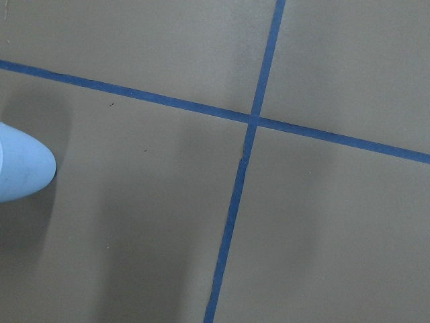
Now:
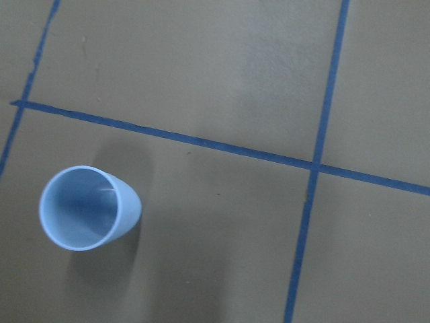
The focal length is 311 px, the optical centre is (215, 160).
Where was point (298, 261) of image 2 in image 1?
[231, 223]
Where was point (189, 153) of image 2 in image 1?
[112, 104]
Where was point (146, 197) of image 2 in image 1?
[63, 154]
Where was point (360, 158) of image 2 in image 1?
[303, 111]
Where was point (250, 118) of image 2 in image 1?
[183, 65]
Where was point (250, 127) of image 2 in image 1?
[183, 75]
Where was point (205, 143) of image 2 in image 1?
[130, 93]
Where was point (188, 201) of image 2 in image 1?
[110, 158]
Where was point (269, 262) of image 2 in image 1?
[199, 224]
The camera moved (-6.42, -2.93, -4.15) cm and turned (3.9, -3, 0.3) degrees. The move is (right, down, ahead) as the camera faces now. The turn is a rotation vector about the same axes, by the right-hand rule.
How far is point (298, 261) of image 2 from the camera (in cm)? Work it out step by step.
In image 1: (231, 223)
Lens distortion: small
Corrected for the turn = (231, 223) rotated by (-3.9, 3, -0.3) degrees = (248, 246)
Parallax in x = 248 - 298 = -50 px
Pixels from centre = 248 - 215 = 33 px
Depth = (focal length * move right - pixels from centre * move ahead) / parallax = (311 * (-6.42) - 33 * (-4.15)) / (-50) = (-1996.62 - (-136.95)) / (-50) = -1859.67 / (-50) = 37.2 cm
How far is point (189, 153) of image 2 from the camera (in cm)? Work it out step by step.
In image 1: (112, 104)
Lens distortion: small
Corrected for the turn = (112, 104) rotated by (-3.9, 3, -0.3) degrees = (130, 127)
Parallax in x = 130 - 189 = -59 px
Pixels from centre = 130 - 215 = -85 px
Depth = (focal length * move right - pixels from centre * move ahead) / parallax = (311 * (-6.42) - (-85) * (-4.15)) / (-59) = (-1996.62 - 352.75) / (-59) = -2349.37 / (-59) = 39.8 cm
